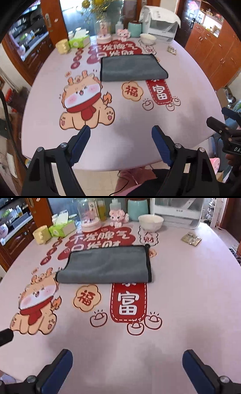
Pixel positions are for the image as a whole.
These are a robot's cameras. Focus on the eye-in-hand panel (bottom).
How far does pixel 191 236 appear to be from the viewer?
52.9 cm

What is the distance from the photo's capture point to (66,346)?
293mm

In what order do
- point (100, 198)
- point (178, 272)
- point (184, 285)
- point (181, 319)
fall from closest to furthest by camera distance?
point (181, 319), point (184, 285), point (178, 272), point (100, 198)

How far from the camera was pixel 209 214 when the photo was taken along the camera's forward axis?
7.081 ft

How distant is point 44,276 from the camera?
465 millimetres

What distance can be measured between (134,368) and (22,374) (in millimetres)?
308

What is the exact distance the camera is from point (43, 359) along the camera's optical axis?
277 millimetres

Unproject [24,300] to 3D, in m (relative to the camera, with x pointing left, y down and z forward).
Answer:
(0.349, 0.006, 0.405)

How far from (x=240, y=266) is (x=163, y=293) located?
42.1 cm

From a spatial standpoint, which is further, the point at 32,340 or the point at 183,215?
the point at 183,215

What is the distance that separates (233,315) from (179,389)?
0.26 m

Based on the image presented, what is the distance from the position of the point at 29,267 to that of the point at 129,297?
20.20 inches

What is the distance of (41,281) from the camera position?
44.8cm

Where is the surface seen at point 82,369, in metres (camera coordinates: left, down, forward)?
(0.087, 0.159, 0.258)

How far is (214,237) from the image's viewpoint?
54.1cm

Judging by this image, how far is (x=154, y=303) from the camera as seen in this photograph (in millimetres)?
340

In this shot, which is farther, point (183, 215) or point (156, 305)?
point (183, 215)
